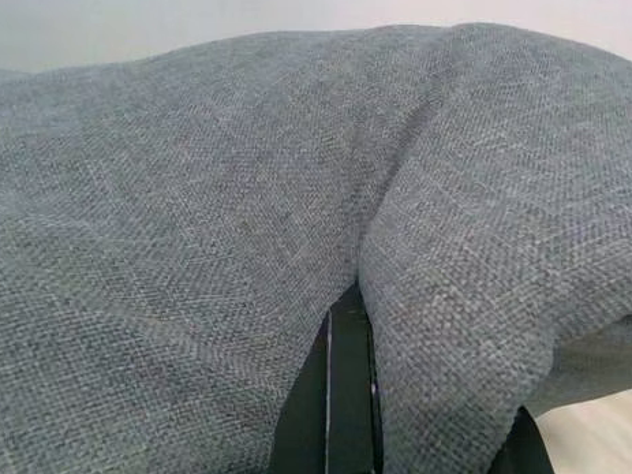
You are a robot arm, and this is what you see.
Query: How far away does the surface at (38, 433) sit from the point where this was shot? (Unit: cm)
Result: About 7.2 centimeters.
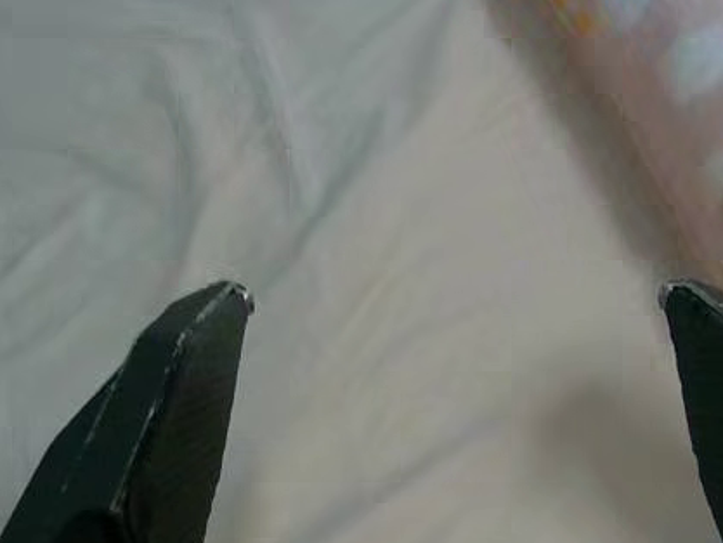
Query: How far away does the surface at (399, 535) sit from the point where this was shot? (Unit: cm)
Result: About 38.6 centimeters.
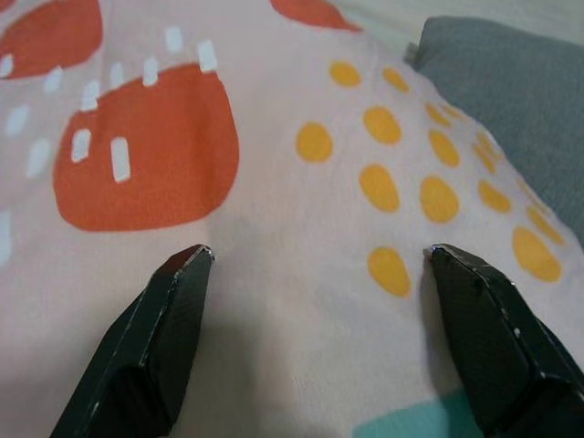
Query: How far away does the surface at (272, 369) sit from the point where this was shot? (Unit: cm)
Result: About 9.0 centimeters.
